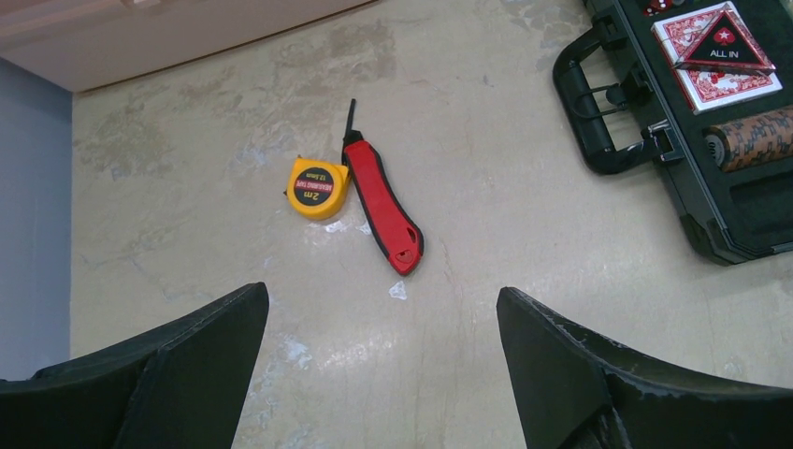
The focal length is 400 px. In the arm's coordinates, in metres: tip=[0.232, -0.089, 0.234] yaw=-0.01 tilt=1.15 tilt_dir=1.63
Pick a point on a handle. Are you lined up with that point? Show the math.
Handle: pixel (397, 234)
Spot straight below the gripper: (429, 328)
Offset right in the picture: about -0.025 m
Offset up in the picture: about 0.082 m
Picture right, in the arm's axes = (cos(yaw), sin(yaw)) = (cos(-0.01), sin(-0.01)) = (1.000, -0.010)
Picture up, in the arm's axes = (-sin(yaw), cos(yaw)) = (0.010, 1.000)
Move = offset right * picture right + offset up * picture up = -0.025 * (1.000, -0.010) + 0.082 * (0.010, 1.000) = (-0.024, 0.082) m
Target = tip + move = (0.232, -0.089) + (-0.024, 0.082) = (0.208, -0.007) m
Distance to move = sqrt((-0.024)^2 + 0.082^2) = 0.085 m
Lined up (within 0.02 m)? 0.085 >= 0.02, so no
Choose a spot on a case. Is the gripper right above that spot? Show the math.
Case: pixel (733, 206)
Spot straight below the gripper: (429, 328)
Offset right in the picture: about 0.240 m
Offset up in the picture: about 0.087 m
Picture right, in the arm's axes = (cos(yaw), sin(yaw)) = (cos(-0.01), sin(-0.01)) = (1.000, -0.010)
Picture up, in the arm's axes = (-sin(yaw), cos(yaw)) = (0.010, 1.000)
Move = offset right * picture right + offset up * picture up = 0.240 * (1.000, -0.010) + 0.087 * (0.010, 1.000) = (0.241, 0.085) m
Target = tip + move = (0.232, -0.089) + (0.241, 0.085) = (0.473, -0.004) m
Distance to move = sqrt(0.241^2 + 0.085^2) = 0.256 m
Lined up (within 0.02 m)? 0.256 >= 0.02, so no
